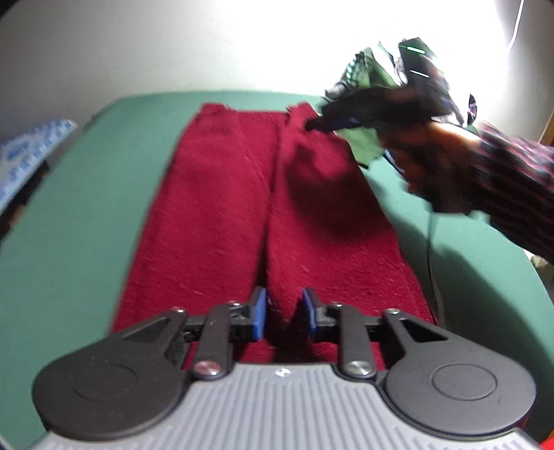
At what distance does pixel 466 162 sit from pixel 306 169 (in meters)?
0.177

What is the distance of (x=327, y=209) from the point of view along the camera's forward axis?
0.817ft

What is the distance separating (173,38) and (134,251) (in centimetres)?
51.2

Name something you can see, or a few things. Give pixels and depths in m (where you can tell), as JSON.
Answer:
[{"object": "dark red garment", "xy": [277, 208], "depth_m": 0.239}, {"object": "green table", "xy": [69, 225], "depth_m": 0.219}, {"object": "dark striped sleeve", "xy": [512, 187]}]

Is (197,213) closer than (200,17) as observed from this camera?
Yes

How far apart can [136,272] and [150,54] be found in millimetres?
551

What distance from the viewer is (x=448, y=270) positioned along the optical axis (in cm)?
25.2

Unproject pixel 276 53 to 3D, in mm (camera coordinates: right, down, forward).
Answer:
(-22, -414, 502)

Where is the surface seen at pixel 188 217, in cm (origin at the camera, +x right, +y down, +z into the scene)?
(-8.7, -1.2, 22.2)

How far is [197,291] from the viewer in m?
0.176

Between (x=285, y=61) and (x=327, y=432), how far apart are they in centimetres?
65.4

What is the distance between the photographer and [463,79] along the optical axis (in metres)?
0.564

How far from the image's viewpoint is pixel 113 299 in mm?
178

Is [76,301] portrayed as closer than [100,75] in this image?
Yes

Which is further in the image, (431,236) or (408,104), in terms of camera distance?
(431,236)

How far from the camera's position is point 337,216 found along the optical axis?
0.243 metres

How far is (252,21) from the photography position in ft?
1.427

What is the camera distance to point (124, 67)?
43.8 centimetres
